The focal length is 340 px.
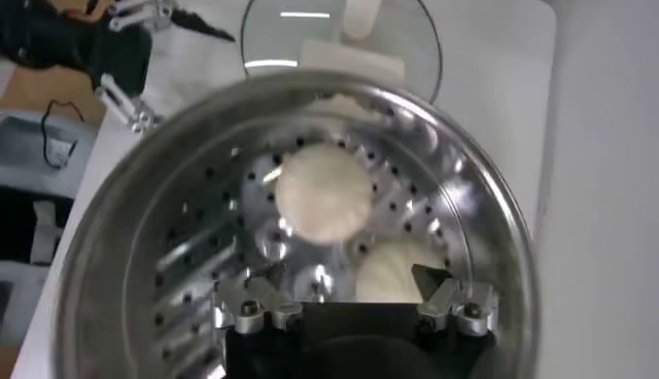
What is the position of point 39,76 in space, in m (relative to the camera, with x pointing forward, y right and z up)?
(0.967, -0.849, 0.330)

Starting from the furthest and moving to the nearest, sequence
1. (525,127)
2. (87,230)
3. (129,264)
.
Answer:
(525,127) > (129,264) > (87,230)

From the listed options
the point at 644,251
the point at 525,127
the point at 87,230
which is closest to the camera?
the point at 87,230

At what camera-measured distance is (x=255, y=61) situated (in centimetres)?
45.3

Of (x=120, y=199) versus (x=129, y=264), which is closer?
(x=120, y=199)

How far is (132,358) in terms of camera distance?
23.7cm

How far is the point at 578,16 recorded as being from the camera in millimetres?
549

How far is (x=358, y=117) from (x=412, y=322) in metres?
0.169

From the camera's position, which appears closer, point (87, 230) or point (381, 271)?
point (87, 230)

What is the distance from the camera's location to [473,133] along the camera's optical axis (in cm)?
49.4

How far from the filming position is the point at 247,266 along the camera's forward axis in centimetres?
26.7

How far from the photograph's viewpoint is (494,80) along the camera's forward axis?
513 millimetres

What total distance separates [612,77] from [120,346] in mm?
632

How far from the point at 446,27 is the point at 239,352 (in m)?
0.537

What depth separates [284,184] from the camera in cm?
25.8

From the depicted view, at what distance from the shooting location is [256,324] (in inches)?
5.43

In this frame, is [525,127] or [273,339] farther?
[525,127]

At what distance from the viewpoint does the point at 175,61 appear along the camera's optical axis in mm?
436

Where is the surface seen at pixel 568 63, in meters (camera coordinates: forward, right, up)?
(0.535, 0.378, 0.204)

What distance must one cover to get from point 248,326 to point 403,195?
0.195 meters

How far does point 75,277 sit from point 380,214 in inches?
8.46

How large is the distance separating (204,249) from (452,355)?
19.8cm

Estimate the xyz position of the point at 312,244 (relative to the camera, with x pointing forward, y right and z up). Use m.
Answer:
(0.279, -0.017, -0.044)
